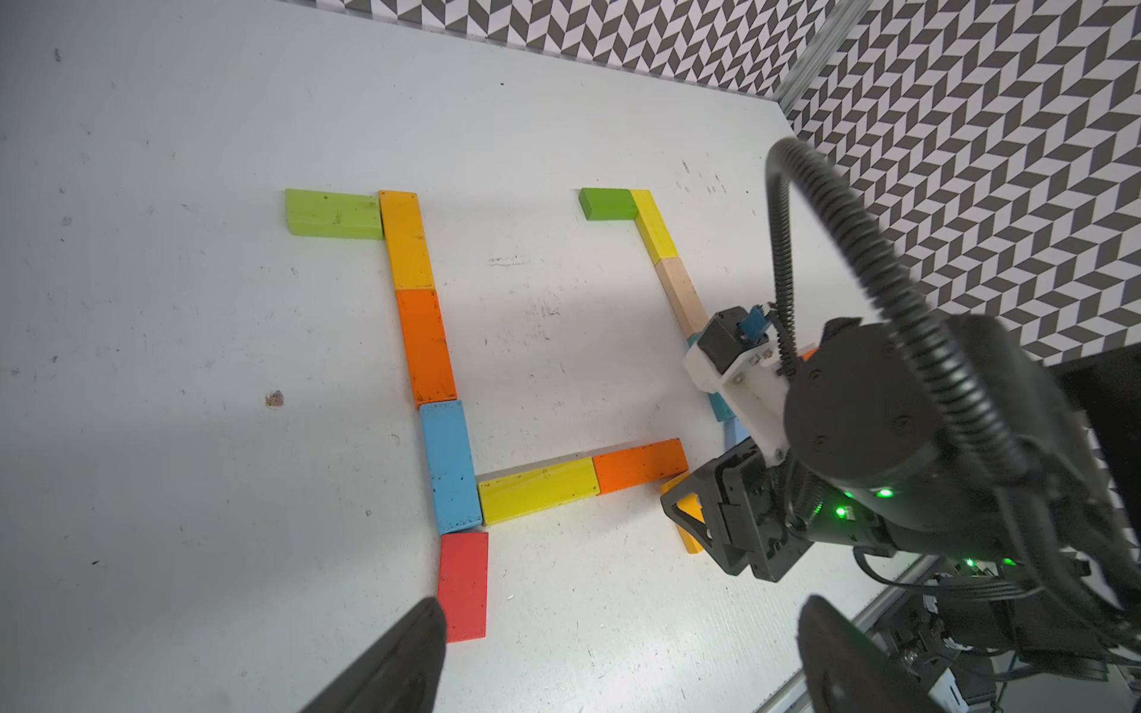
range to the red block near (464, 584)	10.2in
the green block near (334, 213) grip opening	1.4in
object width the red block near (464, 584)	1.2in
